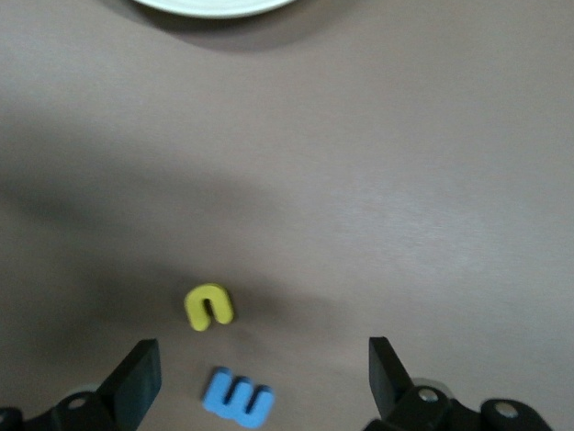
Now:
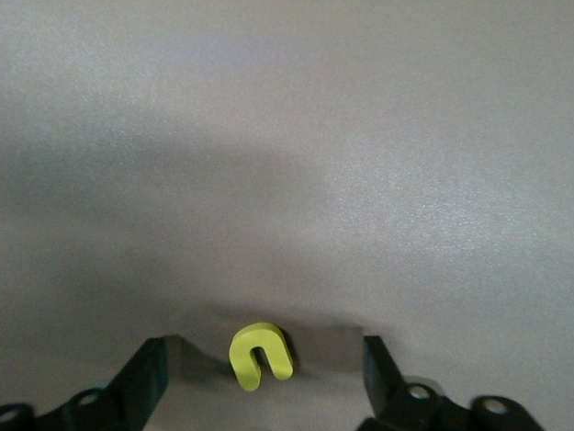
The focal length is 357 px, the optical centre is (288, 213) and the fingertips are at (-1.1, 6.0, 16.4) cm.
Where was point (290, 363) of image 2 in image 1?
[230, 311]
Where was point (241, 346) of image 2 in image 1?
[193, 298]
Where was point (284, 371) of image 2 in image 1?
[226, 318]
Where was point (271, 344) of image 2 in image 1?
[217, 297]
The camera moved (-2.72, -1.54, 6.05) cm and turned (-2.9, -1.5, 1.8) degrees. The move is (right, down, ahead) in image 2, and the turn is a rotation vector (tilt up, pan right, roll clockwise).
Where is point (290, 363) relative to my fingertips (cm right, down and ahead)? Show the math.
Match in image 1: (230, 311)
Lens distortion: small
With the camera's turn undone = (230, 311) rotated by (2.9, 1.5, -1.8) degrees = (243, 293)
Parallax in y = 293 − 363 = -70 px
Pixels from centre = 293 − 213 = 80 px
Depth = (focal length × move down − pixels from centre × move ahead) / parallax = (357 × (-1.54) − 80 × 6.05) / (-70) = (-549.78 − 484) / (-70) = -1033.78 / (-70) = 14.8 cm
Right of the camera = (x − centre x) × depth / focal length = (290 − 288) × 14.8 / 357 = 0.1 cm
Down from the camera = (y − centre y) × depth / focal length = (363 − 213) × 14.8 / 357 = 6.2 cm
From the fingertips = (right, down, depth) − fingertips = (0.1, 6.2, 14.8) − (-1.1, 6.0, 16.4) = (1.2, 0.2, -1.6) cm
Between the fingers? yes
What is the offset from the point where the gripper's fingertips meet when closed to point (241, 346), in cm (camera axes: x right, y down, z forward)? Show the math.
Match in image 1: (193, 298)
Lens distortion: small
With the camera's turn undone = (193, 298) rotated by (2.9, 1.5, -1.8) degrees = (206, 281)
Parallax in y = 281 − 346 = -65 px
Pixels from centre = 281 − 213 = 68 px
Depth = (focal length × move down − pixels from centre × move ahead) / parallax = (357 × (-1.54) − 68 × 6.05) / (-65) = (-549.78 − 411.4) / (-65) = -961.18 / (-65) = 14.8 cm
Right of the camera = (x − centre x) × depth / focal length = (241 − 288) × 14.8 / 357 = -1.9 cm
Down from the camera = (y − centre y) × depth / focal length = (346 − 213) × 14.8 / 357 = 5.5 cm
From the fingertips = (right, down, depth) − fingertips = (-1.9, 5.5, 14.8) − (-1.1, 6.0, 16.4) = (-0.8, -0.5, -1.6) cm
Between the fingers? yes
